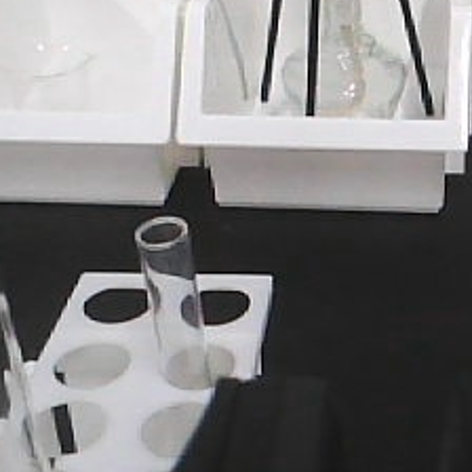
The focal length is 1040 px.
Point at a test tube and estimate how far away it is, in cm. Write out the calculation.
Position in the image: (165, 237)
Endpoints: (158, 217), (193, 388)
Apparent span = sqrt((193 - 158)^2 + (388 - 217)^2) = 175 px
True span ≈ 5.5 cm
Distance = focal length * true span / apparent span = 1040 * 5.5 / 175 = 32.7 cm
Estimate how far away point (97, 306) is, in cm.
36.5
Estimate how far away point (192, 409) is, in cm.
31.5
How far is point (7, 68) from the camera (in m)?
0.62
